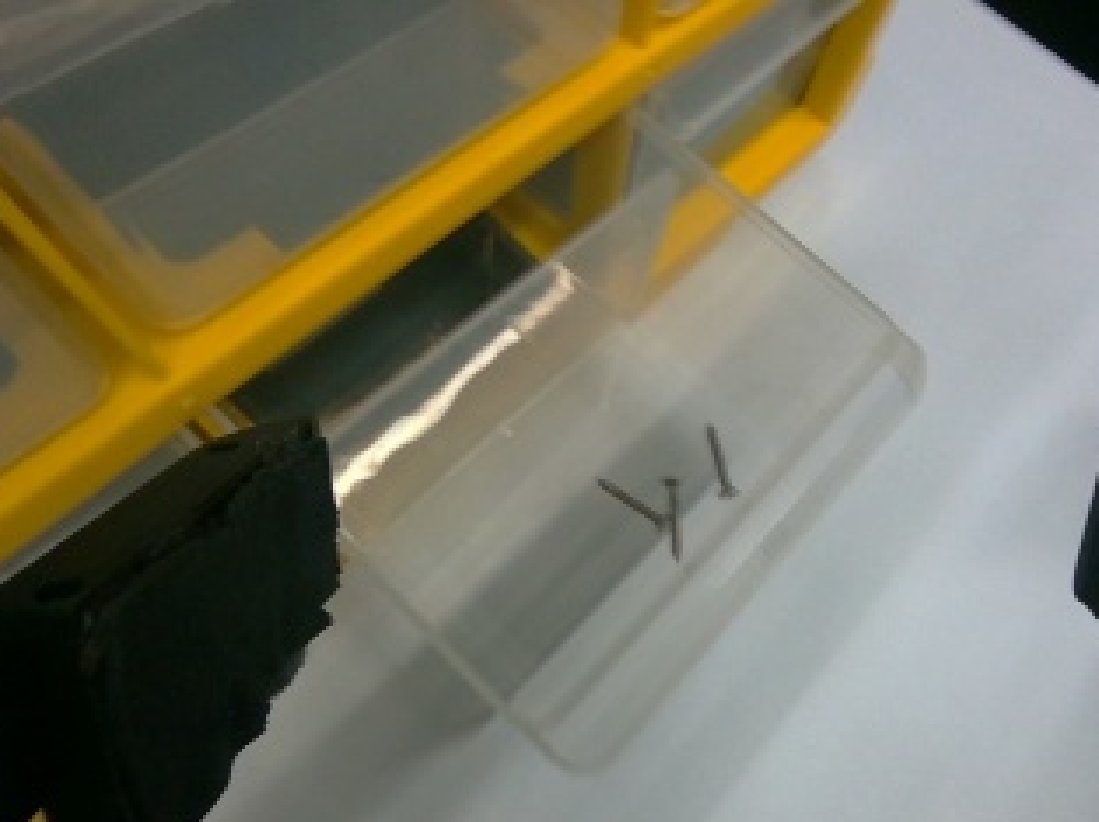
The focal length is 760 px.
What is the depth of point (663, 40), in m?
0.18
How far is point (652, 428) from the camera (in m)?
0.27
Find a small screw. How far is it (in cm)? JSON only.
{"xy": [712, 438], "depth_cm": 26.9}
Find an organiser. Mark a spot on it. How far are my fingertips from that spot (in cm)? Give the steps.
Where the fingertips would meet: at (701, 434), depth ≈ 11.2 cm
Organiser: at (593, 463), depth ≈ 25.9 cm
Forward = object depth - fingertip depth = 25.9 - 11.2 = 14.7 cm
Right of the fingertips ≈ -2.4 cm
Down from the fingertips ≈ 1.3 cm
Total distance = √(forward² + right² + down²) = √(14.7² + (-2.4)² + 1.3²) = 15.0 cm
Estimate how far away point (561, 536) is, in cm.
24.8
